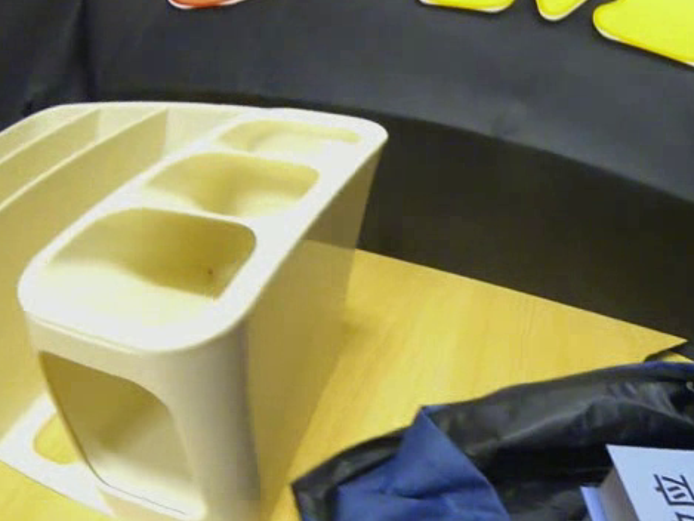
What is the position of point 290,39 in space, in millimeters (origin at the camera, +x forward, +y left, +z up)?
(519, 100, 305)

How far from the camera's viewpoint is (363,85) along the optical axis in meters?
0.497

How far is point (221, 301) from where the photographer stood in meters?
0.161

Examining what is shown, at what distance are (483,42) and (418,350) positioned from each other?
36.4 cm

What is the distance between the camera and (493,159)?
461 mm

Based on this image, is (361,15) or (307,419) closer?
(307,419)

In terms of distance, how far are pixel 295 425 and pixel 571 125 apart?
40.0 cm

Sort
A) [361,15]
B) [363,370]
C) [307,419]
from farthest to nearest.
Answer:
[361,15], [363,370], [307,419]

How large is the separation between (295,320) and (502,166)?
0.330m

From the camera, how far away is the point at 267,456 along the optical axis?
0.209m

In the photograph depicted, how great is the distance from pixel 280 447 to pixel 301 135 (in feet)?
0.669

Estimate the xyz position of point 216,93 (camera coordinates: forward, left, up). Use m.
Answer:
(0.563, 0.190, 0.244)

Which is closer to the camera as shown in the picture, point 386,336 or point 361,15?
point 386,336

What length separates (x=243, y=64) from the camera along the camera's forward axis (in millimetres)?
545

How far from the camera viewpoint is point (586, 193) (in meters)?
0.432

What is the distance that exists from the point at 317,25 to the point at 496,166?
0.986ft

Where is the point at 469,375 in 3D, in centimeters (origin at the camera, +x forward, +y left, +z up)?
(34.3, -9.4, -10.1)

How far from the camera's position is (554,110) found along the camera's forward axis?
0.427 m

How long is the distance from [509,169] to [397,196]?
12.5 centimetres

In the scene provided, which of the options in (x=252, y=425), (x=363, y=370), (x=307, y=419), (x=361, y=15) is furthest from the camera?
(x=361, y=15)

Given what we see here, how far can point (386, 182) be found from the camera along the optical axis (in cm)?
51.3

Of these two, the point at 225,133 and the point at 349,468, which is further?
the point at 225,133

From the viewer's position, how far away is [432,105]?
0.473m
